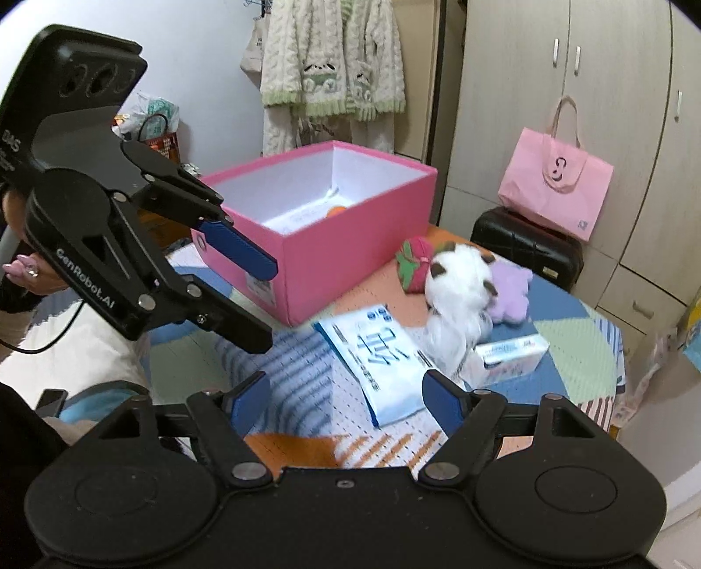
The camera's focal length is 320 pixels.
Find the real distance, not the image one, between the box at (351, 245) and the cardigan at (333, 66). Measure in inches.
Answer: 36.2in
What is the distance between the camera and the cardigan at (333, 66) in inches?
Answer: 35.0in
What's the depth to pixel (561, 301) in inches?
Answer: 15.5in
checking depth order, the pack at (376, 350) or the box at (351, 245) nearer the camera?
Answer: The pack
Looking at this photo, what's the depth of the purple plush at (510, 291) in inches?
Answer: 13.7in
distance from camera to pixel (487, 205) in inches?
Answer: 42.3in
